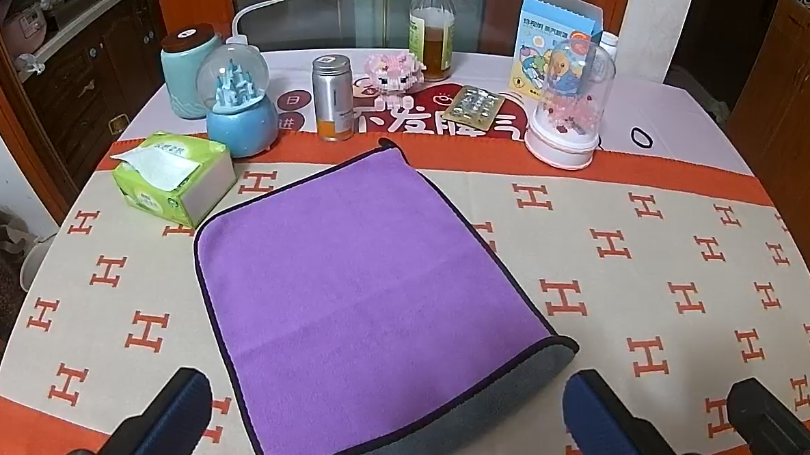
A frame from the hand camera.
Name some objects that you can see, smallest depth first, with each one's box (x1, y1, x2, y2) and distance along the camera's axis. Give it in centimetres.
green tissue pack: [113, 132, 235, 228], 43.3 cm
silver beverage can: [312, 55, 355, 141], 49.4 cm
teal canister: [161, 24, 221, 120], 52.4 cm
pink toy figurine: [364, 51, 425, 111], 57.8 cm

